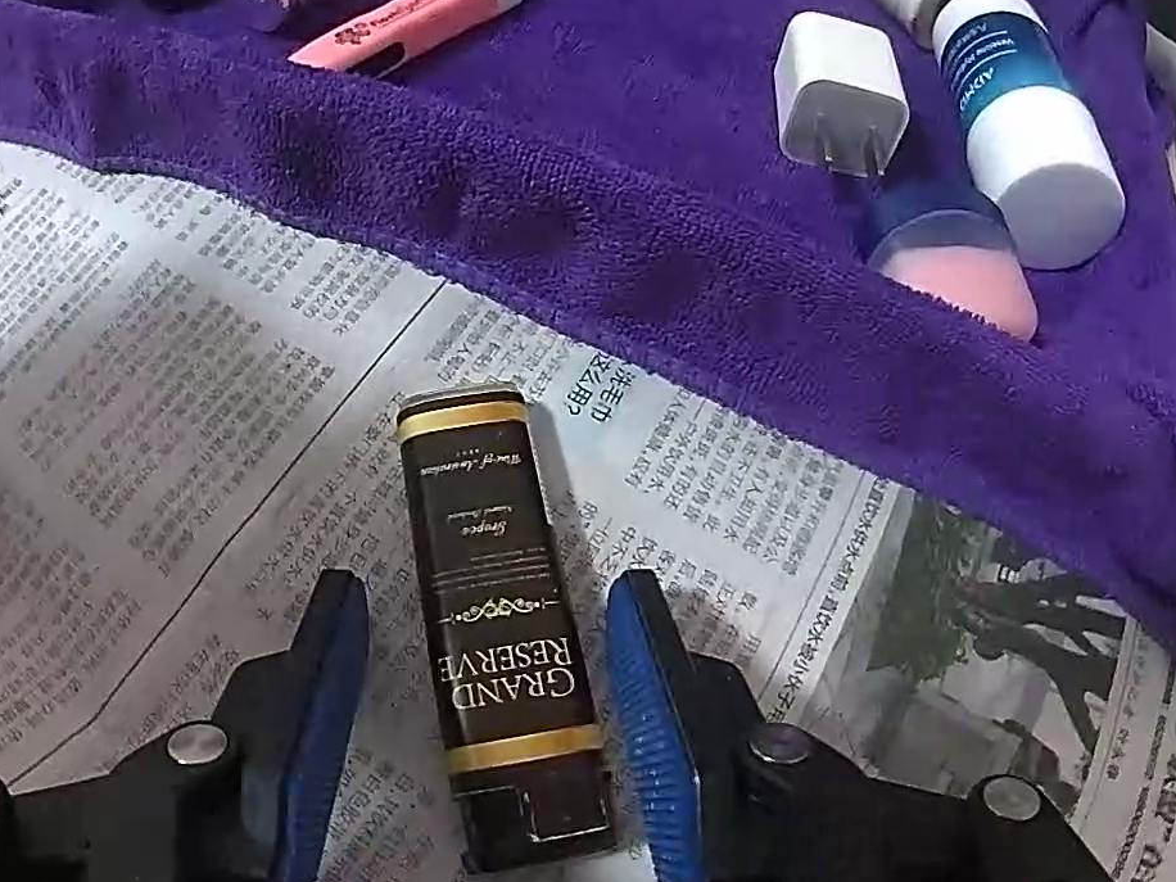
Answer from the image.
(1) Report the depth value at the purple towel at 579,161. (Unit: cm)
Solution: 12.4 centimeters
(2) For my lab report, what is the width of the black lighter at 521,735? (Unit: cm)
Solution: 2.2 centimeters
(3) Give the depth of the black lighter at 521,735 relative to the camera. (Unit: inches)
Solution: 4.2 inches
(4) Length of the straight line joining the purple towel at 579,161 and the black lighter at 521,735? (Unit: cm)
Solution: 9.0 centimeters
